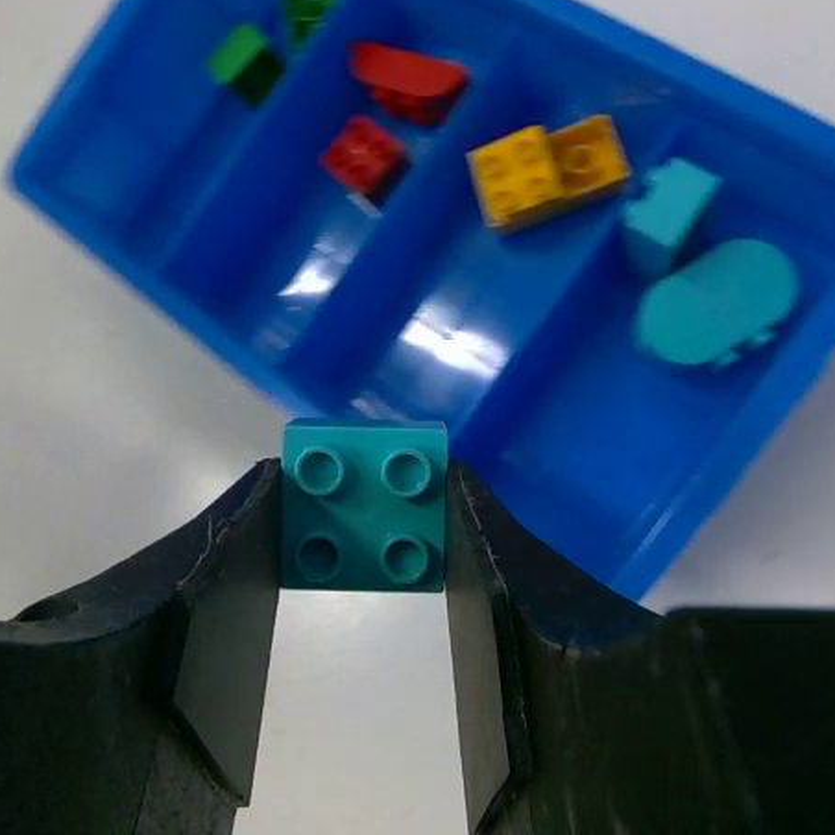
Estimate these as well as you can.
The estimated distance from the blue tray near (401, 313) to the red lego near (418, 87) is 10.8 centimeters.
